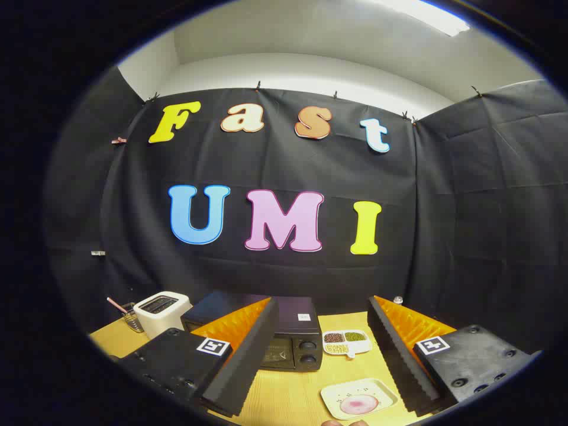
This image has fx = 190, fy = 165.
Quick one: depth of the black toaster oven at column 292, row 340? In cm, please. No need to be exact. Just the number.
31

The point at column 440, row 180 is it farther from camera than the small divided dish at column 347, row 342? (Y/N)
Y.

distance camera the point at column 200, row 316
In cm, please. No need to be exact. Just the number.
36

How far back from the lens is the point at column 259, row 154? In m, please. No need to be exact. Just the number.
0.93

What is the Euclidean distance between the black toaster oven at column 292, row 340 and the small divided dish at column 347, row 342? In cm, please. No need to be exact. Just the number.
28

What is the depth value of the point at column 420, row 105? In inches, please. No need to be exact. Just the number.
46

